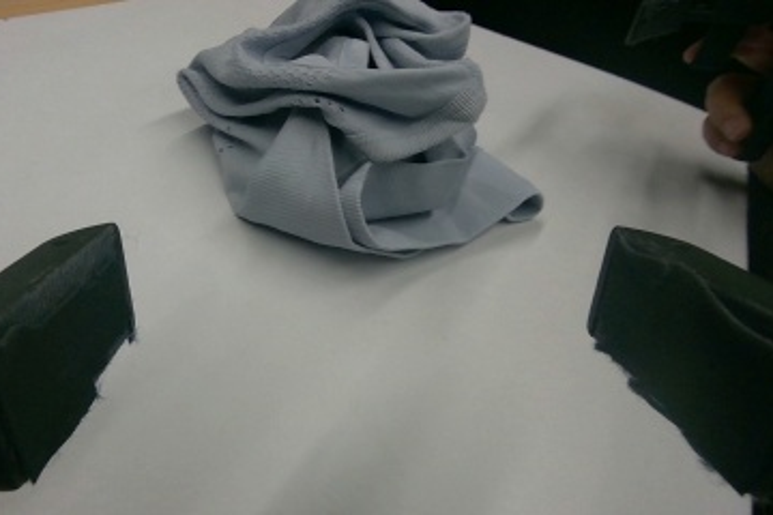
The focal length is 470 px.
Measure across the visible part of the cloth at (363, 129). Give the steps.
Real span ≈ 13.2 cm
Endpoints: (224, 185), (482, 83)
Apparent span = √((482 - 224)² + (185 - 83)²) = 277 px
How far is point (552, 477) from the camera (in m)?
0.16
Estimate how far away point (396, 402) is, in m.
0.17
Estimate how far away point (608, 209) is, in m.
0.30
